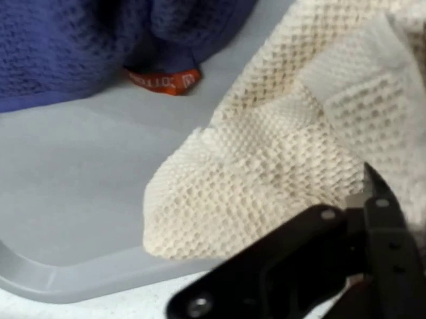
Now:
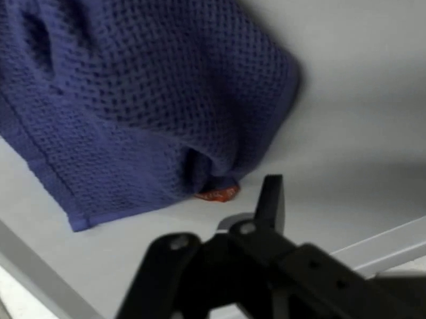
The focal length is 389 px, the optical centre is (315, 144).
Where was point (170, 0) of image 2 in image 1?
out of view
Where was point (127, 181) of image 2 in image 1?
[29, 42]
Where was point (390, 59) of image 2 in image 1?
out of view
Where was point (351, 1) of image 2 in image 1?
out of view
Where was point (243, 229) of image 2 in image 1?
on the gripper
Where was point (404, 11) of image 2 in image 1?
out of view
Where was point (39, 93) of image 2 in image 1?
out of view
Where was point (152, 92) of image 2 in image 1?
out of view
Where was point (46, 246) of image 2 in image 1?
out of view
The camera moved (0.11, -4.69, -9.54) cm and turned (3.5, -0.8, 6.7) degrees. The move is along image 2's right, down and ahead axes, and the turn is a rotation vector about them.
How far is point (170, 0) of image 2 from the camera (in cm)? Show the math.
In image 1: out of view, so can't triangulate
Estimated depth ~ 18.5 cm
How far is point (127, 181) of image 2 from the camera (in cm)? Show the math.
In image 1: (29, 42)
Lens distortion: small
With the camera's turn undone = (29, 42) rotated by (-3.5, 0.8, -6.7) degrees = (32, 101)
Shift in x = 32 - 127 = -95 px
Pixels from centre = 32 - 315 = -283 px
Depth = (focal length * move right - pixels from centre * move ahead) / shift = (389 * 0.11 - (-283) * (-9.54)) / (-95) = (42.79 - 2699.82) / (-95) = -2657.03 / (-95) = 28.0 cm
